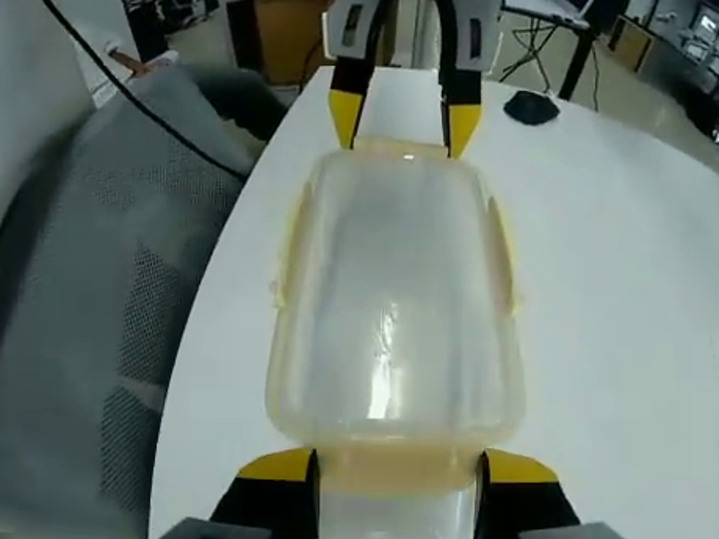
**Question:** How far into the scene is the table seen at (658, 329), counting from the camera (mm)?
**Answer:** Roughly 236 mm.

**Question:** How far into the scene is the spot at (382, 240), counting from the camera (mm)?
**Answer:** Roughly 219 mm.

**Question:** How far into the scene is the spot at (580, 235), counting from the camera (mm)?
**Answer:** Roughly 300 mm.

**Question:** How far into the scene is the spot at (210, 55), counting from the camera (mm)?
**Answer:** Roughly 1811 mm.

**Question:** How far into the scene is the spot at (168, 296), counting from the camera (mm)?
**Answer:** Roughly 284 mm.

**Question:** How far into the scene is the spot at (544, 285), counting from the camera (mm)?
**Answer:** Roughly 270 mm.

